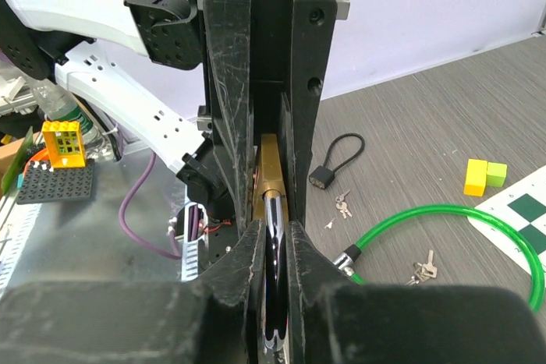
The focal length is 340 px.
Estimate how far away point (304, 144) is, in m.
0.171
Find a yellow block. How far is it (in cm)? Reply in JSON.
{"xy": [477, 165], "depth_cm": 49.4}
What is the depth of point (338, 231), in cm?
50.9
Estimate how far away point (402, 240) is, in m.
0.476
